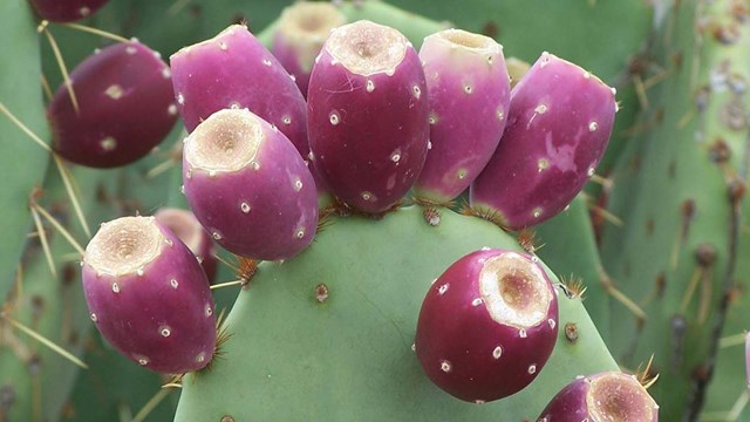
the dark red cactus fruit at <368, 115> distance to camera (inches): 24
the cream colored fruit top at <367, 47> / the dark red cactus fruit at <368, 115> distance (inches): 1
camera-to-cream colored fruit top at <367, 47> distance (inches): 25
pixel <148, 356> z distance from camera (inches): 24
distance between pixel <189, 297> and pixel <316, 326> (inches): 2
